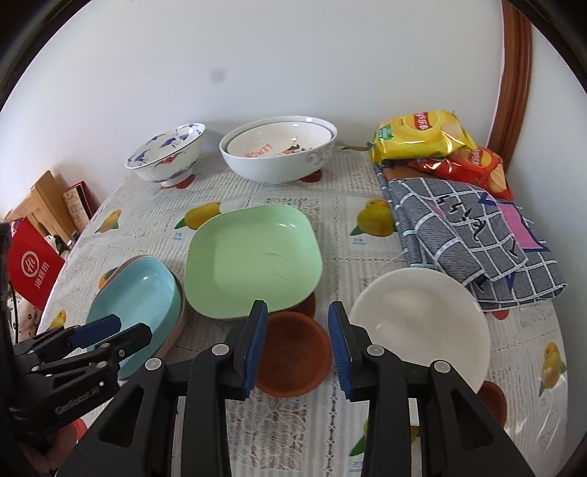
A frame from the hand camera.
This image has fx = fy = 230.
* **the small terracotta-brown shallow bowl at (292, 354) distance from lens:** 17.6 centimeters.
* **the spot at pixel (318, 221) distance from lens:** 29.1 centimeters.
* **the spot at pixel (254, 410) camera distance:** 15.6 centimeters.
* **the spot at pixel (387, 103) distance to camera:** 37.2 centimeters.
